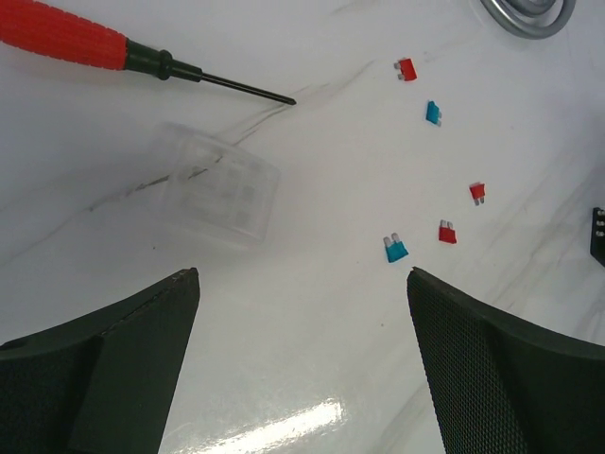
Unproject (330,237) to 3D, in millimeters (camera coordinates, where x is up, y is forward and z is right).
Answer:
(-6, 261, 20)

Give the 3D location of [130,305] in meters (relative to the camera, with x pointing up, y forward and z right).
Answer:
(-0.021, 0.101, -0.047)

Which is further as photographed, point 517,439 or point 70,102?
point 70,102

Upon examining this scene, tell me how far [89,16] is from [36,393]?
8.27 inches

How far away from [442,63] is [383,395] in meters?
0.305

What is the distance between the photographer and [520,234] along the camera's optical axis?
1.277 ft

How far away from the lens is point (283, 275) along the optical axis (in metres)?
0.239

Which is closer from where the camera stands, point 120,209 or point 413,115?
point 120,209

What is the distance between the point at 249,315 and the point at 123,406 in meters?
0.135

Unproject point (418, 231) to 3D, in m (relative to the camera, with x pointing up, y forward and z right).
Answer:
(-0.002, 0.309, 0.097)

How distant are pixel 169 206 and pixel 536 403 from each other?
0.617 ft

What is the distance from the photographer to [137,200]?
199mm

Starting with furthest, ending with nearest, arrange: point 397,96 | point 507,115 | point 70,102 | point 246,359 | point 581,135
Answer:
1. point 581,135
2. point 507,115
3. point 397,96
4. point 246,359
5. point 70,102

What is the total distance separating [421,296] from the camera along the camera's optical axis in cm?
13.1

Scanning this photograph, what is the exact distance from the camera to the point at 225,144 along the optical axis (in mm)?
230

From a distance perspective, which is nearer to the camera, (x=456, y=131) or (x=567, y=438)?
(x=567, y=438)

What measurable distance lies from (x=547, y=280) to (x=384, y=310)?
24.5 centimetres

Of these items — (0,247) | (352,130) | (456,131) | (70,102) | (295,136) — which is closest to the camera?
(0,247)

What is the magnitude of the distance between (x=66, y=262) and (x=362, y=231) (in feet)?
0.618

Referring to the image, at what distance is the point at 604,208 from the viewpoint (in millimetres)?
503

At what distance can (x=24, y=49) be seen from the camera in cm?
17.5

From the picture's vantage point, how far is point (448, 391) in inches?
4.20

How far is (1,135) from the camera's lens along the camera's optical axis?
0.173m
